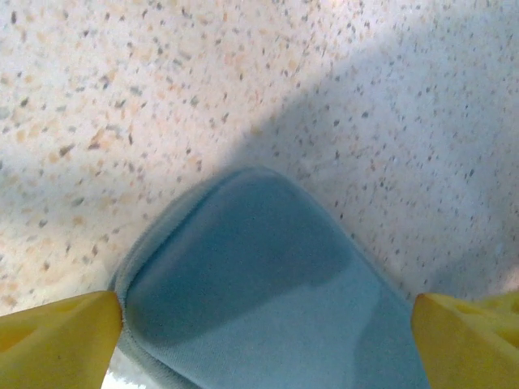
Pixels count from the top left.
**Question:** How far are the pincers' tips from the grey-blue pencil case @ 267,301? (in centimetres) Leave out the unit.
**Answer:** 4.6

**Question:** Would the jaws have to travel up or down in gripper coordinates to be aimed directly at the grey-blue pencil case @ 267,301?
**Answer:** down

